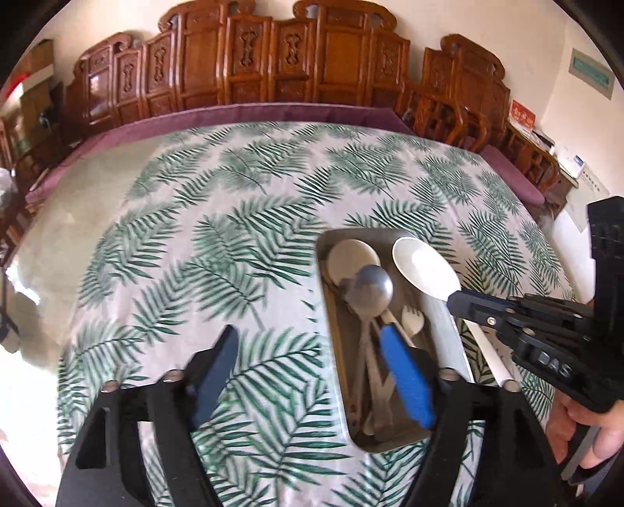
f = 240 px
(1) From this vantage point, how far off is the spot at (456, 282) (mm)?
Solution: 152 mm
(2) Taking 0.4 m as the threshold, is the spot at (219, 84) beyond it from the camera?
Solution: yes
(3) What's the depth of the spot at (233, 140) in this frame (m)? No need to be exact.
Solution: 0.46 m
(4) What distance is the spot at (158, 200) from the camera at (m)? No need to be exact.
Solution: 0.33 m
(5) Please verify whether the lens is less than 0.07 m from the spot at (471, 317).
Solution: no
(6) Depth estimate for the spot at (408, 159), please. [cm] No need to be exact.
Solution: 48 cm
